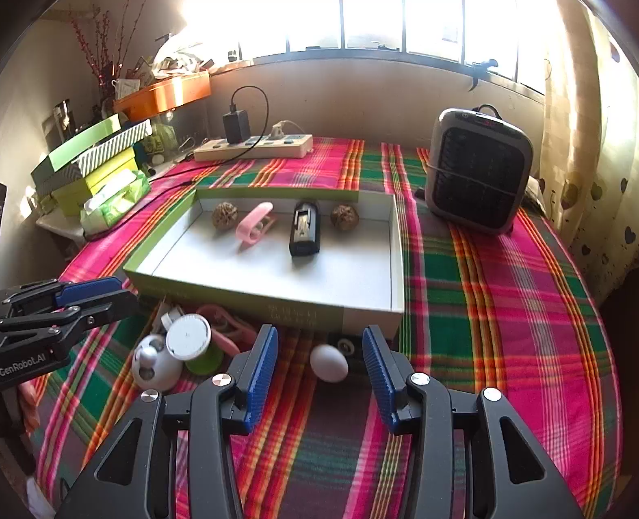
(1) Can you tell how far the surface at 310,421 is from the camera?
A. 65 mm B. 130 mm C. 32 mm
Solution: B.
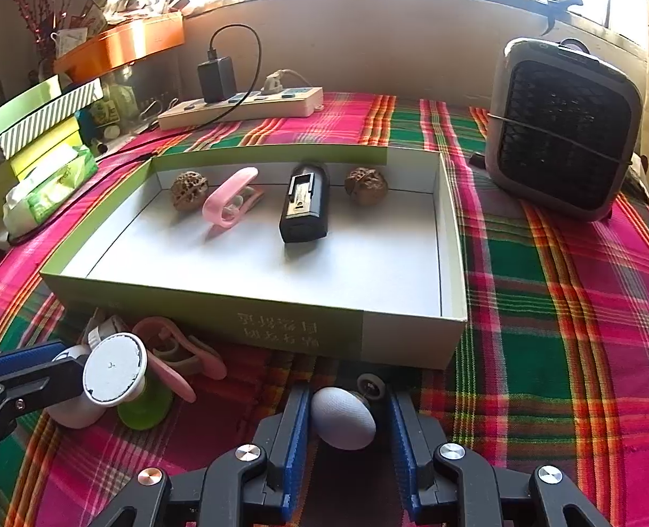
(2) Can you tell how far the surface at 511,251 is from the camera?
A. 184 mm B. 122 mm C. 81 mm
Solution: A.
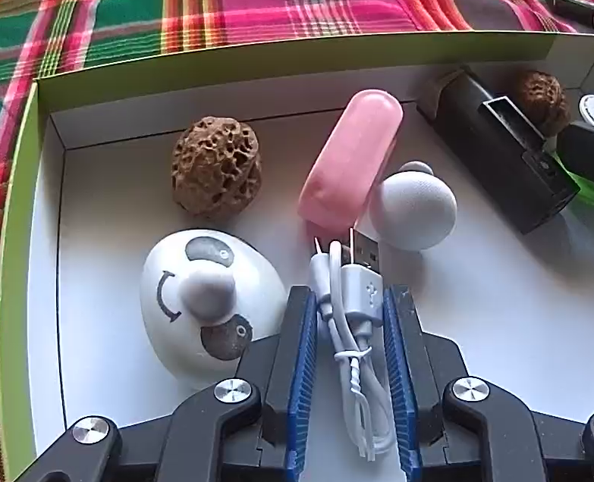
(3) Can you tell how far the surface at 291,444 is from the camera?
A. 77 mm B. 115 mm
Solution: A.
